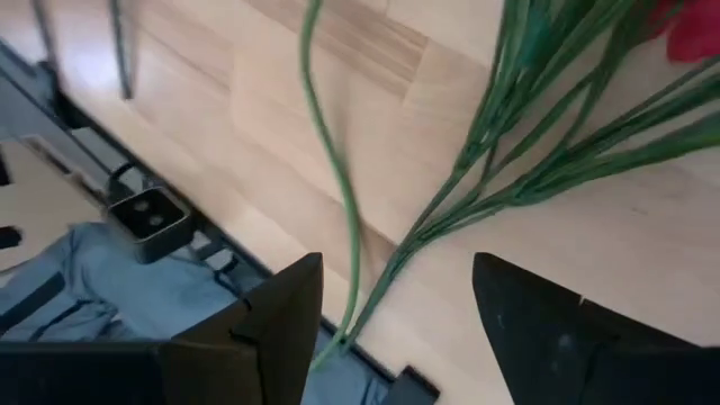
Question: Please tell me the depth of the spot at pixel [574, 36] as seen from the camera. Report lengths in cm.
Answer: 10.8 cm

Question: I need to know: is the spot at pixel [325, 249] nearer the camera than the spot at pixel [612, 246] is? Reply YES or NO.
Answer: NO

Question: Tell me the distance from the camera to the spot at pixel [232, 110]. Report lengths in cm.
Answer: 21.3 cm

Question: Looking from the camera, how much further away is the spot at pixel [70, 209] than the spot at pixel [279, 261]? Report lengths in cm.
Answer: 202.6 cm

